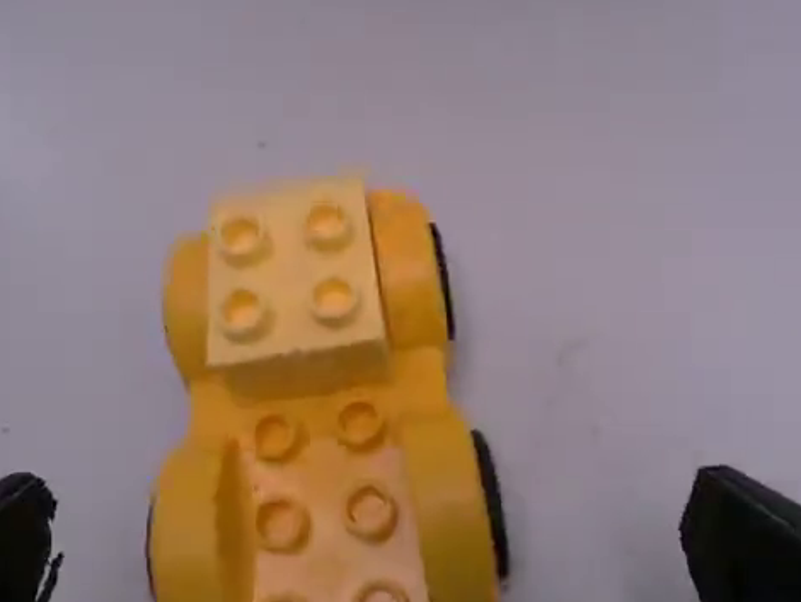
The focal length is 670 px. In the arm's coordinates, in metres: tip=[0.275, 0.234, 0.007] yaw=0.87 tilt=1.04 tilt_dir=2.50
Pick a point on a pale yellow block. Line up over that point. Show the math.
Pale yellow block: at (297, 275)
Spot straight below the gripper: (386, 541)
Gap right in the picture ≈ -0.014 m
Gap up in the picture ≈ 0.044 m
Picture right, in the arm's axes = (cos(yaw), sin(yaw)) = (cos(0.87), sin(0.87)) = (0.645, 0.764)
Picture up, in the arm's axes = (-sin(yaw), cos(yaw)) = (-0.764, 0.645)
Move = gap right × picture right + gap up × picture up = -0.014 × (0.645, 0.764) + 0.044 × (-0.764, 0.645) = (-0.043, 0.018) m
New position = tip + move = (0.275, 0.234) + (-0.043, 0.018) = (0.232, 0.252) m
Length of the move = √((-0.043)² + 0.018²) = 0.047 m
Lined up before the move (within 0.02 m)? 0.047 ≥ 0.02, so no
